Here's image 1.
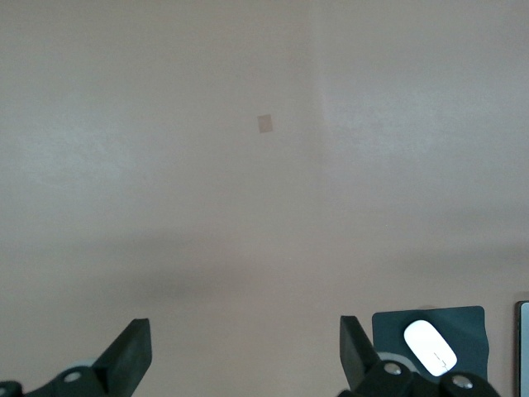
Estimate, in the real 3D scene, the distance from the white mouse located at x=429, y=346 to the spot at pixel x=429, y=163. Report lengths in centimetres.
32.5
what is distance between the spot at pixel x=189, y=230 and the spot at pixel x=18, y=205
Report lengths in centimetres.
31.7
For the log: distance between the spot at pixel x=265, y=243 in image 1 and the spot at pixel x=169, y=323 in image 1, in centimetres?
23.5
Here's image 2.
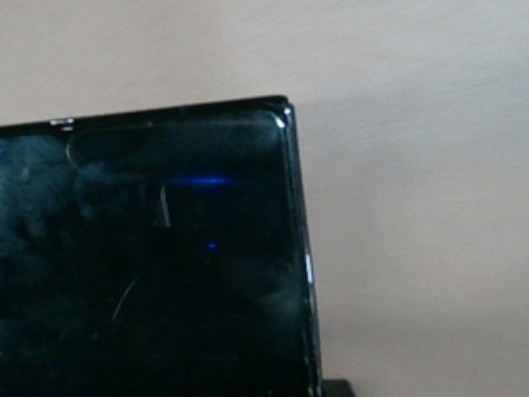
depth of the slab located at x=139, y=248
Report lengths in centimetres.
13.2
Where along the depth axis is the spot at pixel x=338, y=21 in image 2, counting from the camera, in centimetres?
17.3
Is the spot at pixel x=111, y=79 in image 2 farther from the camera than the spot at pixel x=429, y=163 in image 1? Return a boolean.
false
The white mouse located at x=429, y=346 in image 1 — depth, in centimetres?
56.6
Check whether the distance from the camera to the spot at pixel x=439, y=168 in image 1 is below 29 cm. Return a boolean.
false
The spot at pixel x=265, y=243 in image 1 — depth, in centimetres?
57.8
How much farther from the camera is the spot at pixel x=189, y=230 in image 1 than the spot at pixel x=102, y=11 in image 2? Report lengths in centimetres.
41.2
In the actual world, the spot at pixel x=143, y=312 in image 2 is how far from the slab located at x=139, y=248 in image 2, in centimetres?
1.3
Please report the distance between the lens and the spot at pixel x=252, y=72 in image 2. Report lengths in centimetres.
17.2
